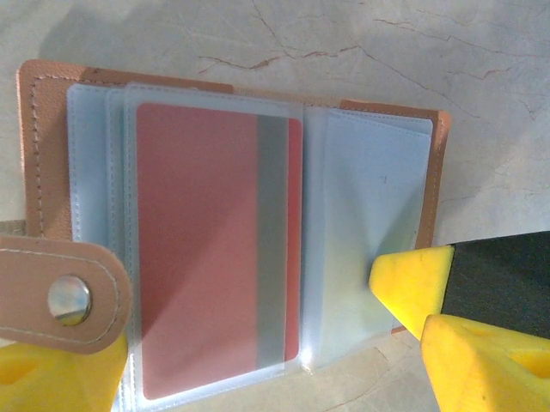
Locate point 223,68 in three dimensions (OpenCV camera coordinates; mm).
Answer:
(-16, -47, 113)

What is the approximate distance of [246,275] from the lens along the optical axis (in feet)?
0.375

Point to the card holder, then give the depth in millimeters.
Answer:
(38,145), 88 millimeters

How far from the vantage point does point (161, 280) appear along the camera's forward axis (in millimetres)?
99

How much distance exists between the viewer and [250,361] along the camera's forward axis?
4.65 inches

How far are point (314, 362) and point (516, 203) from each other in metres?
0.165

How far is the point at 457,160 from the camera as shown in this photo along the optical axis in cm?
17.6

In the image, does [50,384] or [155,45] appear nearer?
[50,384]

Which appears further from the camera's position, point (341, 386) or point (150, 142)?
point (341, 386)

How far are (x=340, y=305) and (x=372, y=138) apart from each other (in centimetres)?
6.9

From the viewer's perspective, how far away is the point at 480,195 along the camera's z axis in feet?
0.617

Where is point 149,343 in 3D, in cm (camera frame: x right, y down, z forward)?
(-3.6, 4.1, 10.0)

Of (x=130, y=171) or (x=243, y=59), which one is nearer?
(x=130, y=171)

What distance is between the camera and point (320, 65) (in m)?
0.131

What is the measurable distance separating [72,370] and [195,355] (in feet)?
0.142

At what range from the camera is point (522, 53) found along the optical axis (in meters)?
0.197

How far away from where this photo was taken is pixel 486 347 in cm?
7.0

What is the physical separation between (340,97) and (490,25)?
0.372ft
